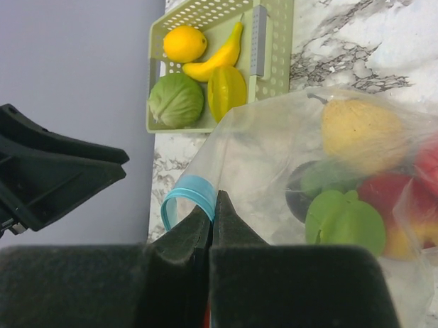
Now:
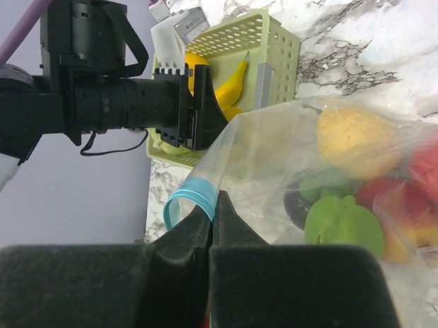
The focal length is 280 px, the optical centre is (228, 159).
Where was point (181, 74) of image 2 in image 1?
moved
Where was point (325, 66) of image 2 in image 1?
[332, 69]
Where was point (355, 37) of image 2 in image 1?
[363, 39]
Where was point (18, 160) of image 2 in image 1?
moved
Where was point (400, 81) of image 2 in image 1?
[412, 86]
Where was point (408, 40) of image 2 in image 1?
[421, 42]
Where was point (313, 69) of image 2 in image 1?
[319, 72]
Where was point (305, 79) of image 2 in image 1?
[311, 83]
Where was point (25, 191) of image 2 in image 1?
hidden
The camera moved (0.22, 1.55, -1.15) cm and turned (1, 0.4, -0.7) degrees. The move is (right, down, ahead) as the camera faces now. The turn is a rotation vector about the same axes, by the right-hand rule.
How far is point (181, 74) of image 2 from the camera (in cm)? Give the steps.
Same point in image 1: it moved, so can't triangulate
Depth by eye: about 30.1 cm
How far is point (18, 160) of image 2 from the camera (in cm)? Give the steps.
Same point in image 1: it moved, so can't triangulate
Depth by eye: about 24.0 cm
